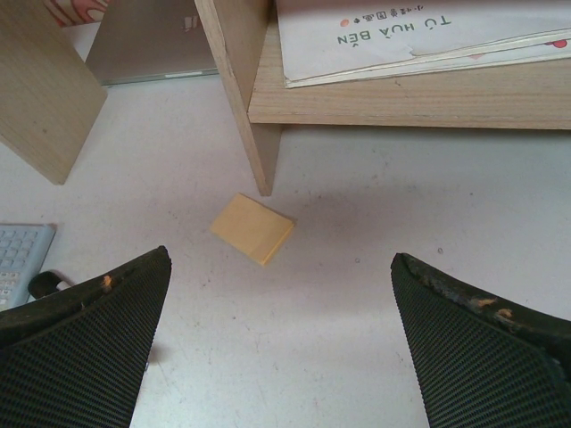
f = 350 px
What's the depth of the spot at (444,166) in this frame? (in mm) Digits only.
369

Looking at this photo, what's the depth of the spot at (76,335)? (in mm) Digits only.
83

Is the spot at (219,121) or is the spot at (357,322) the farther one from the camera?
spot at (219,121)

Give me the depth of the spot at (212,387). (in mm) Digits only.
295

